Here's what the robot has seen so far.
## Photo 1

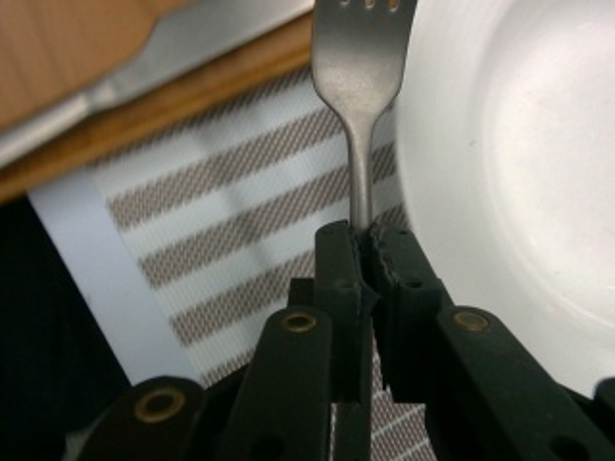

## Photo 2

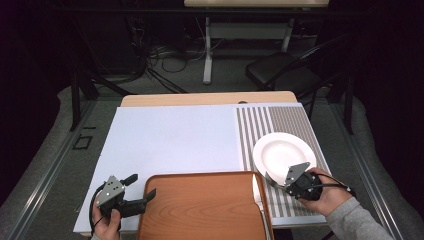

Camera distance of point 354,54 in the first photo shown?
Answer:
0.093 m
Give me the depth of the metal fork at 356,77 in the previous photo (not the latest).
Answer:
0.094 m
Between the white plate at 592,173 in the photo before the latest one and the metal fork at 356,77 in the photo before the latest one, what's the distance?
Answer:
0.131 m
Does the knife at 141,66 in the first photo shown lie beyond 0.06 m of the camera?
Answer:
yes
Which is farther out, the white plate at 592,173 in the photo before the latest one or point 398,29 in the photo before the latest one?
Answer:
the white plate at 592,173 in the photo before the latest one
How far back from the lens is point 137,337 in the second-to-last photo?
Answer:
0.145 m
